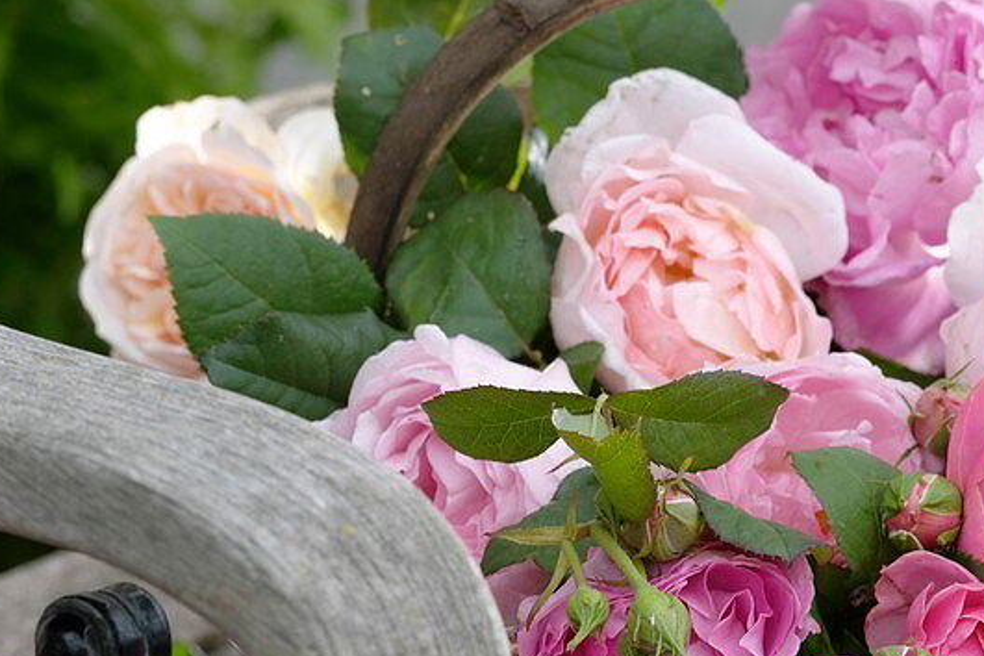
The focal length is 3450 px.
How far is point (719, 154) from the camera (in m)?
0.84
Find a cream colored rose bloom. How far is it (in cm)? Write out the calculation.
Position in the image: (199, 184)
Edge pixels: (89, 312), (328, 110)
Size in the image = √((328 - 89)² + (312 - 110)²) = 313 px
Physical size ≈ 8.7 cm
Distance from the camera = focal length · physical size / size in the image = 3450 · 8.7 / 313 = 95.9 cm
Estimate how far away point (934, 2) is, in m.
0.92
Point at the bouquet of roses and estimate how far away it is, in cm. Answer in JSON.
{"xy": [951, 479], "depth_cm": 80.5}
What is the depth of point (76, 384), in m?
0.72
